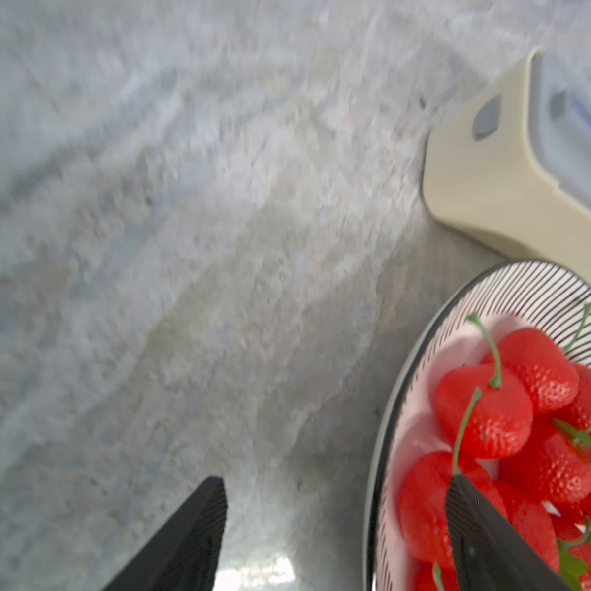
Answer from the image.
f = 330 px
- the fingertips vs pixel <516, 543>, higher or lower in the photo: higher
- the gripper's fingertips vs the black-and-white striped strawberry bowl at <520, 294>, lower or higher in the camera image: lower
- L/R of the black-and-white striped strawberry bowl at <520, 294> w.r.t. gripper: right
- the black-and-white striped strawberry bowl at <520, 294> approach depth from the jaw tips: 0.085 m
